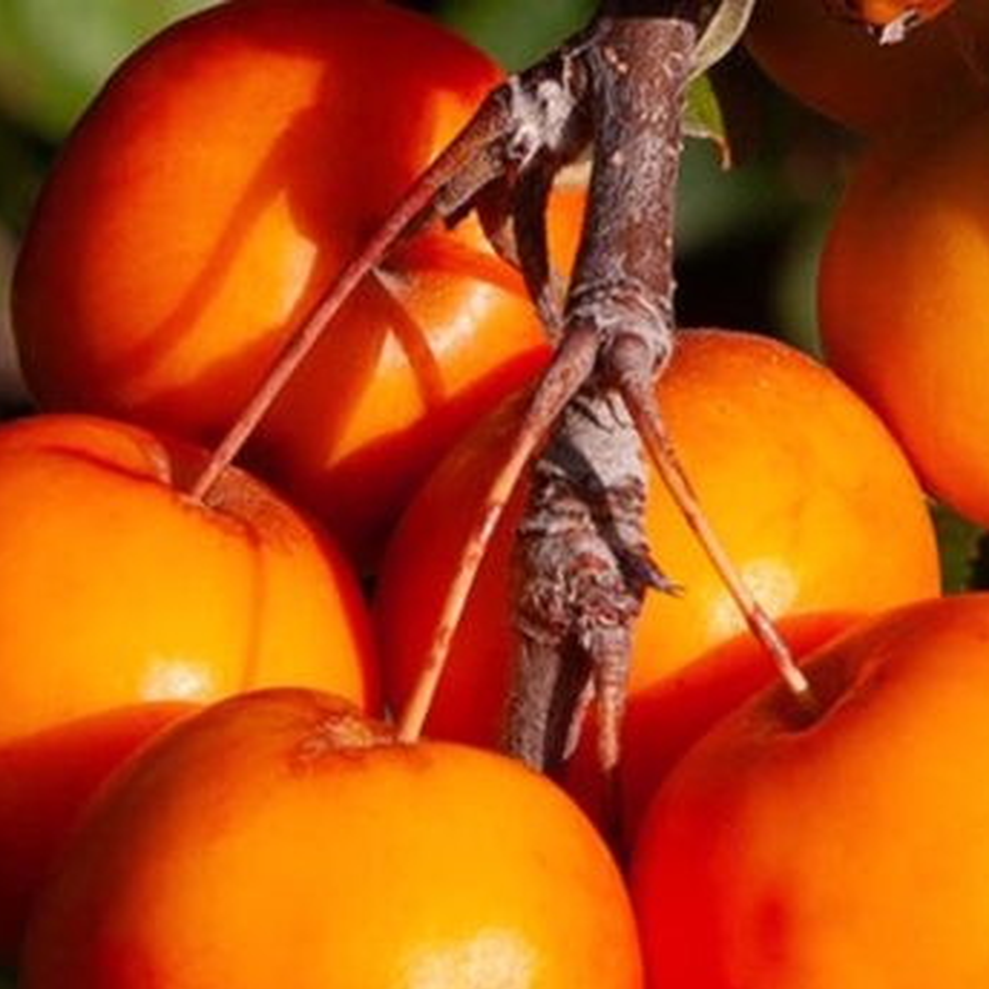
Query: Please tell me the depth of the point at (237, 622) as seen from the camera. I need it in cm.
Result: 22.6 centimetres
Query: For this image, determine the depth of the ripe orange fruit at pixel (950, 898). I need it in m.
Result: 0.214 metres
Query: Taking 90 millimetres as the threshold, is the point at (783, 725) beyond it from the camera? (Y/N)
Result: Y
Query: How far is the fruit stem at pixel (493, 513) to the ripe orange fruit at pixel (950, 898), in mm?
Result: 27 millimetres
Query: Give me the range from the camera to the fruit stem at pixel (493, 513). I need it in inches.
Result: 8.6 inches
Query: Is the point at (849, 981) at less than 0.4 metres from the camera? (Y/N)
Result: Y
